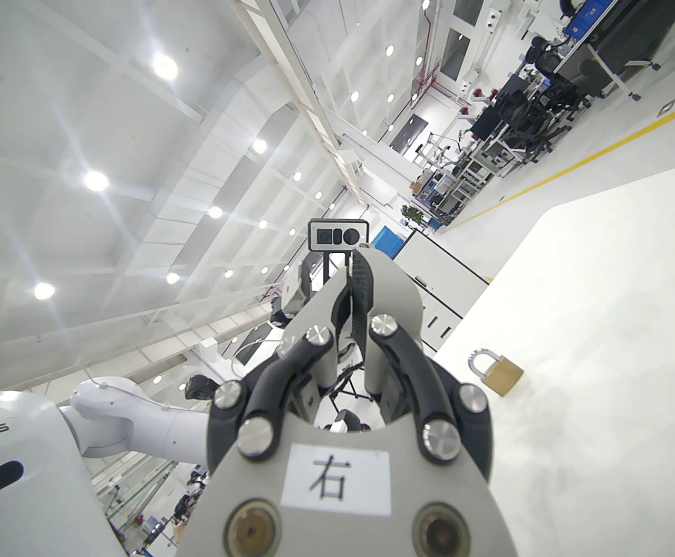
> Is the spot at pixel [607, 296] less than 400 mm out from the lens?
yes
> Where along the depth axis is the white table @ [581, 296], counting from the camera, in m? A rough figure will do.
approximately 0.30 m
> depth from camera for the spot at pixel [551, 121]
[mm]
approximately 3771 mm
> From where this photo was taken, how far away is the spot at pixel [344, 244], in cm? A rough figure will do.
approximately 29 cm
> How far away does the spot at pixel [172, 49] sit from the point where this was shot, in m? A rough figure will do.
approximately 2.54 m
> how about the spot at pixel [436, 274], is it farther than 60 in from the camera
yes
